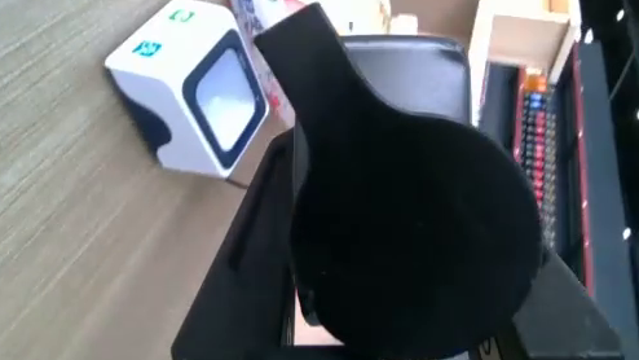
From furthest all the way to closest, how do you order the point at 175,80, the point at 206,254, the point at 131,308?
1. the point at 206,254
2. the point at 131,308
3. the point at 175,80

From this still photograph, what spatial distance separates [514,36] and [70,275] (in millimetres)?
924

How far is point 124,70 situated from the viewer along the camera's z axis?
11.09 inches

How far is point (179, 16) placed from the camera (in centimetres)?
31.4

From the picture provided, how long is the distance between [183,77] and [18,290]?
6.68 inches

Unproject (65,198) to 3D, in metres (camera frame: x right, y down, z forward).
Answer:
(-0.169, 0.012, 0.284)

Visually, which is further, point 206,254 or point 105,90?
point 206,254

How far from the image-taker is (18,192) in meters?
0.251

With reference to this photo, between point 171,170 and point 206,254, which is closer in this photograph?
point 171,170

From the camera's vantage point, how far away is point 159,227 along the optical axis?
1.284 feet

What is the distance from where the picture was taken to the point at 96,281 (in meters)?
0.329

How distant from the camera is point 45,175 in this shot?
0.266 metres

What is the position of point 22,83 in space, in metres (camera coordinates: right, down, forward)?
(-0.167, -0.054, 0.237)

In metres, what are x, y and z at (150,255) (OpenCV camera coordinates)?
(-0.153, 0.068, 0.388)

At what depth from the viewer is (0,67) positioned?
224 mm

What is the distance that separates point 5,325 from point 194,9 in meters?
0.249

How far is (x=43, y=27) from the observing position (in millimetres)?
240

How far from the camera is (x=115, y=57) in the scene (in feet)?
0.930

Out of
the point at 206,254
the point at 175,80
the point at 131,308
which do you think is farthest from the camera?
the point at 206,254

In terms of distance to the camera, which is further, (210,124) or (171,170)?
(171,170)

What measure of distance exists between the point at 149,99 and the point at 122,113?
1.23 inches

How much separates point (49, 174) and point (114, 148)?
54 millimetres

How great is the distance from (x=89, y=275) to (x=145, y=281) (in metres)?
0.071
